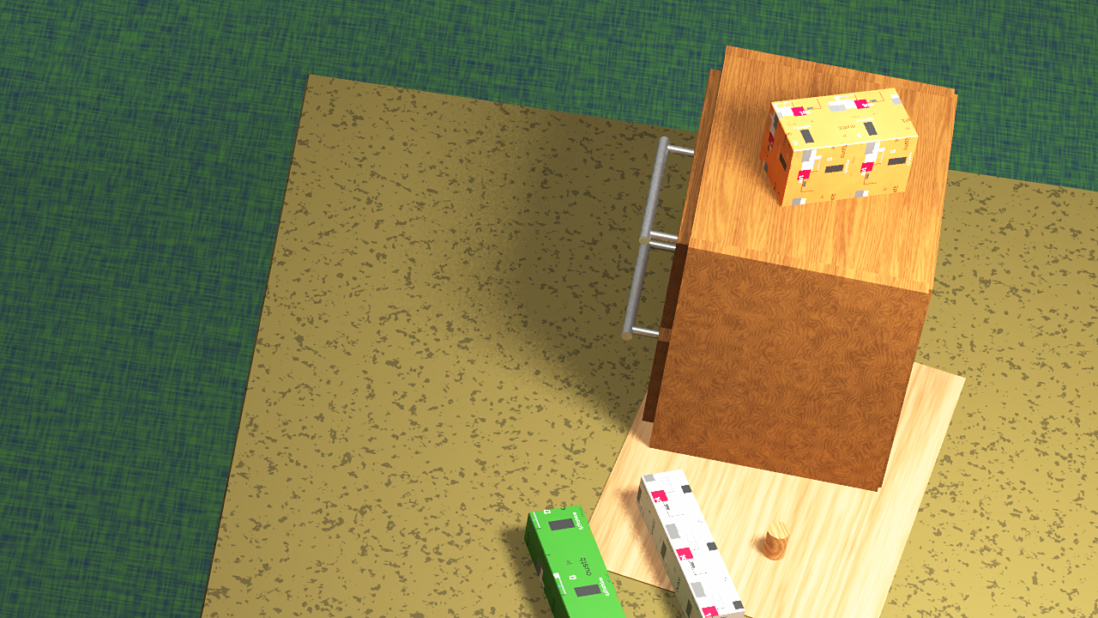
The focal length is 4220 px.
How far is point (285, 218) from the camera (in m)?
4.246
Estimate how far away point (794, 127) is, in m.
3.909
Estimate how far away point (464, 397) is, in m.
4.102
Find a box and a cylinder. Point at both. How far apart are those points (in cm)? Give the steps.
Box: pixel (838, 147), depth ≈ 390.1 cm
Cylinder: pixel (776, 541), depth ≈ 397.9 cm
Difference across the image ≈ 37.2 cm
Depth difference = 397.9 - 390.1 = 7.8 cm
Distance = √(difference across the image² + depth difference²) = √(37.2² + 7.8²) = 38.0 cm
